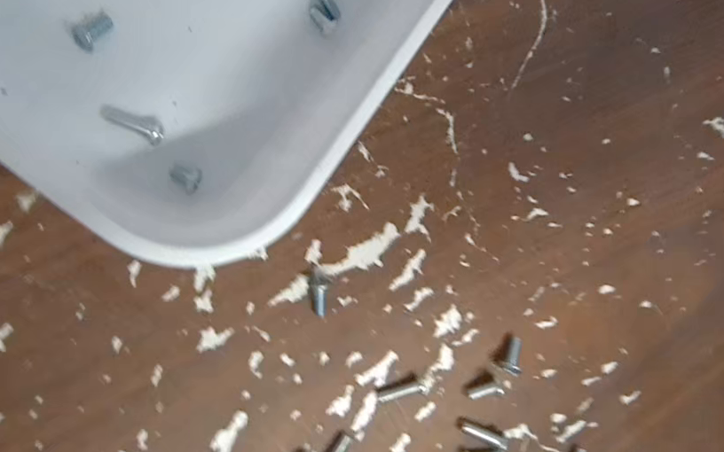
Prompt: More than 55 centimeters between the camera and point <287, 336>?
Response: Nope.

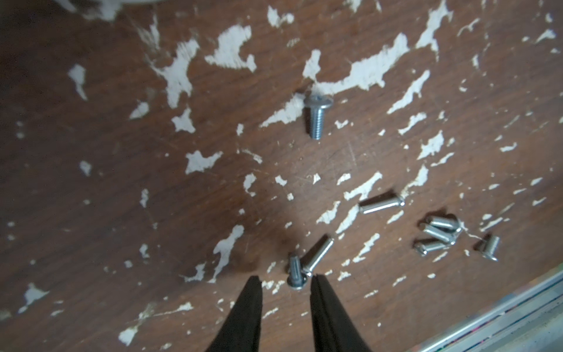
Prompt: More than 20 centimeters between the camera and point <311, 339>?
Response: Nope.

